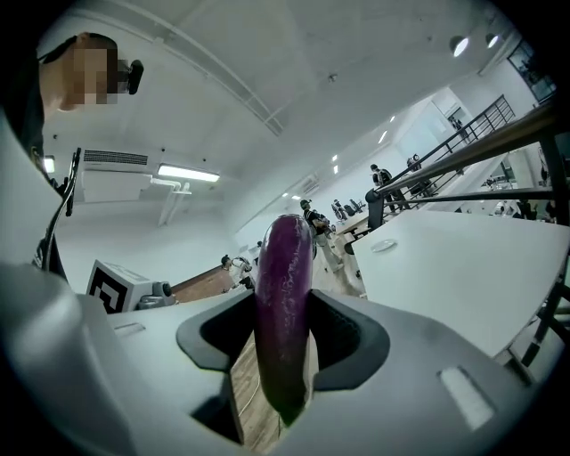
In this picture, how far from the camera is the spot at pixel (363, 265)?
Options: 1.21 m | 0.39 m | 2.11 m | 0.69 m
0.69 m
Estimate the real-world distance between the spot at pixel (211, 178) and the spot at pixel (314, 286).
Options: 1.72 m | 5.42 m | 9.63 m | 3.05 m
3.05 m
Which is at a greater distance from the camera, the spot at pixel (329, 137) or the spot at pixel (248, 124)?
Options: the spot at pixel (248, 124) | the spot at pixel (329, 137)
the spot at pixel (329, 137)
